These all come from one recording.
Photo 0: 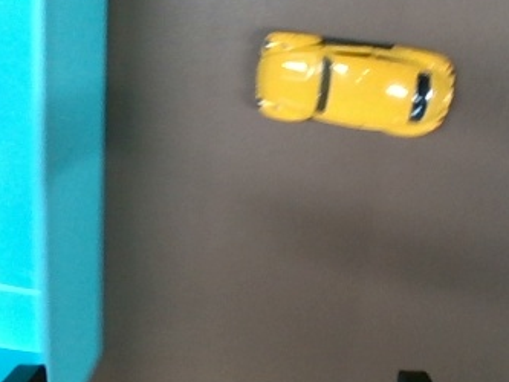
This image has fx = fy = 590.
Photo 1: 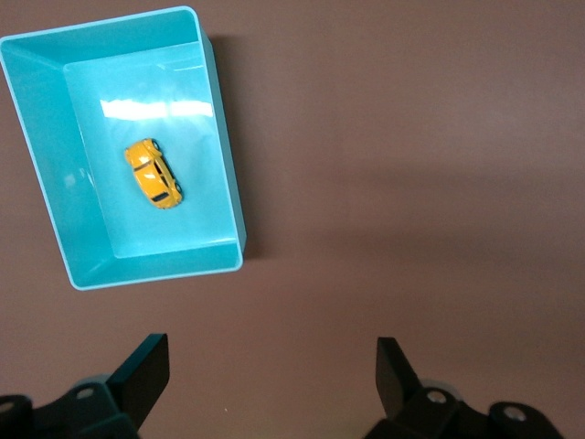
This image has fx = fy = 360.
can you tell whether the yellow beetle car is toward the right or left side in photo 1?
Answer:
left
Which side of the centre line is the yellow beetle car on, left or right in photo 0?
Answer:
right
